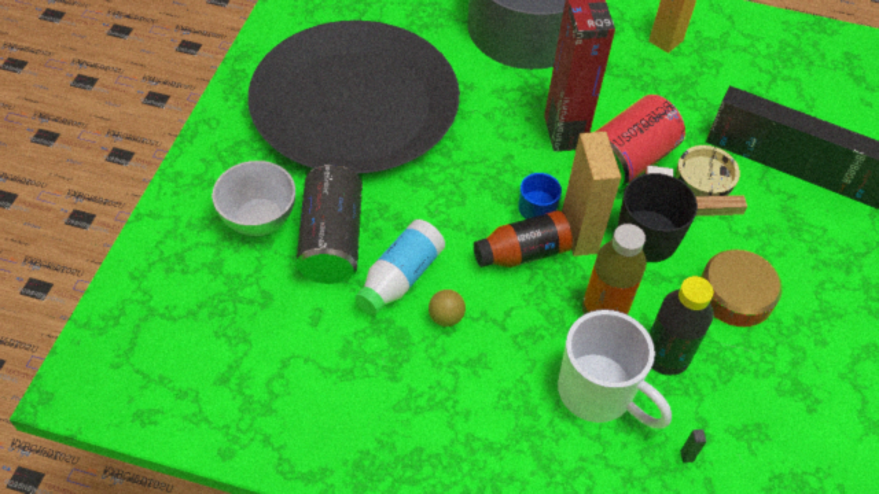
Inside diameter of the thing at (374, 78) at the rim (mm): 257
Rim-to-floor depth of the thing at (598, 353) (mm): 77
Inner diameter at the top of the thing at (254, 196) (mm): 86
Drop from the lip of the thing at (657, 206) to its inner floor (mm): 63
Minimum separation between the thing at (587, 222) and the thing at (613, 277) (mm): 47
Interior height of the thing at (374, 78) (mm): 22
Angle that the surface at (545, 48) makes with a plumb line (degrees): 1
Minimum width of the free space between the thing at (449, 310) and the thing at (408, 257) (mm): 27
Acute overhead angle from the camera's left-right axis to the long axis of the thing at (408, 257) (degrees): 55
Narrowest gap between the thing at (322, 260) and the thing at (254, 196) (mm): 8
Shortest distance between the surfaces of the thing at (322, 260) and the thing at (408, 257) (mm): 12
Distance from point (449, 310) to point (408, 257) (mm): 75
